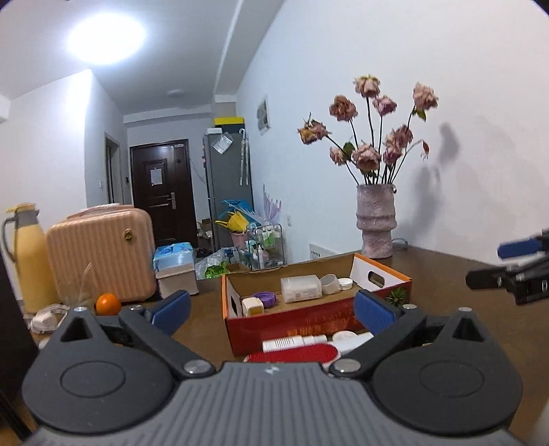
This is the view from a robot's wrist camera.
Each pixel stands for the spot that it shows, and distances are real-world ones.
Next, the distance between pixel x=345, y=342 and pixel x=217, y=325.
In the real scene, pixel x=345, y=342 and pixel x=217, y=325 are separated by 253 millimetres, point to point.
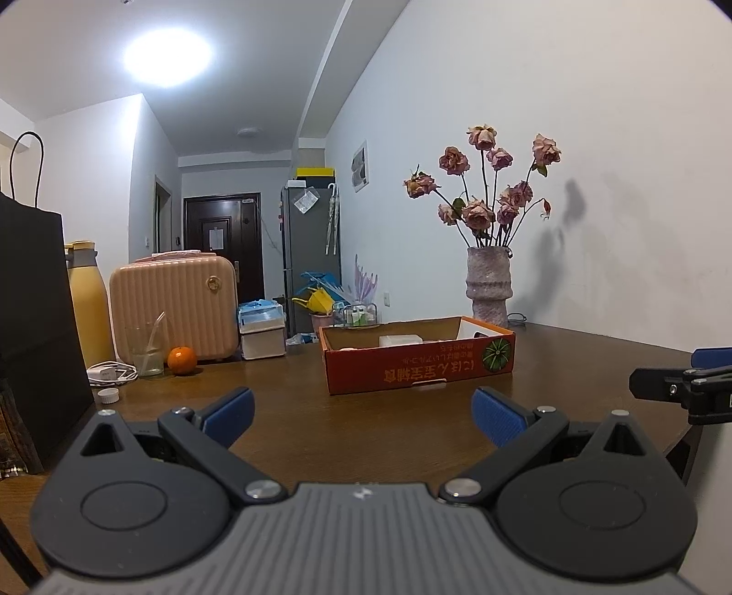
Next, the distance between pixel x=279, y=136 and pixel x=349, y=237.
In the real scene, pixel x=279, y=136 and pixel x=349, y=237 are separated by 2070 millimetres, point to point.
